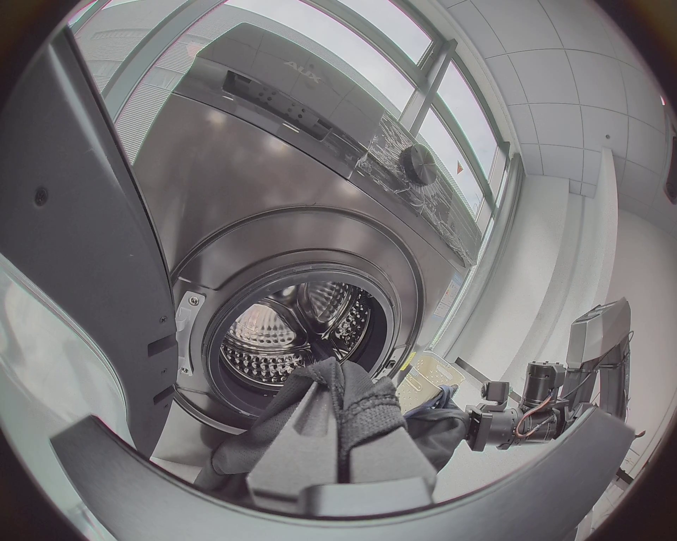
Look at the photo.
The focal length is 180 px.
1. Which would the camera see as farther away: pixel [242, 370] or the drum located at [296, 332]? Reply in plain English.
As for pixel [242, 370] and the drum located at [296, 332], the farther away is the drum located at [296, 332].
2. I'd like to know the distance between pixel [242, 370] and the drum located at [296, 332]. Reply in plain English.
A string stretched from pixel [242, 370] to the drum located at [296, 332] would measure 274 millimetres.
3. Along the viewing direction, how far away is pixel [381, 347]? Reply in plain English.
Seen from the camera, pixel [381, 347] lies at a depth of 335 millimetres.
